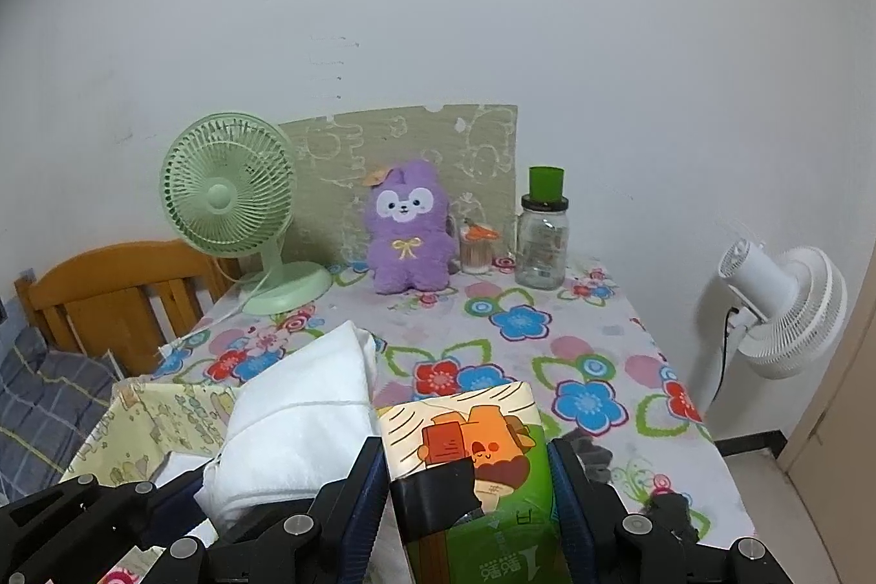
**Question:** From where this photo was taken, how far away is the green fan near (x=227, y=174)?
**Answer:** ~41.7 centimeters

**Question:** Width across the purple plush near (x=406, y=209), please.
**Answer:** ~12.5 centimeters

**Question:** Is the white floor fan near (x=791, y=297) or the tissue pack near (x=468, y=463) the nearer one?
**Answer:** The tissue pack

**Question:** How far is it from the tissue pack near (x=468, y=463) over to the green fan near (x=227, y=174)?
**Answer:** ~51.1 centimeters

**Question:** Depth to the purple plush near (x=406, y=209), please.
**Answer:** ~58.8 centimeters

